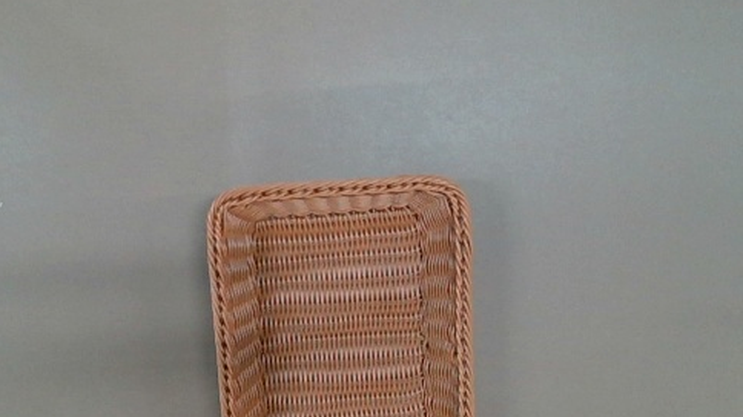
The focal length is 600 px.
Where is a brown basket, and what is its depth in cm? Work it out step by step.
Location: (341, 278)
Edge pixels: (218, 360), (469, 344)
Span in the image = √((469 − 218)² + (360 − 344)²) = 252 px
Physical span ≈ 23.9 cm
Distance = focal length × physical span / span in the image = 600 × 23.9 / 252 = 56.9 cm
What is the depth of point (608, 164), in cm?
59.2
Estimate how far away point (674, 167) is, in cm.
59.1
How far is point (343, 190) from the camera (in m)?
0.56
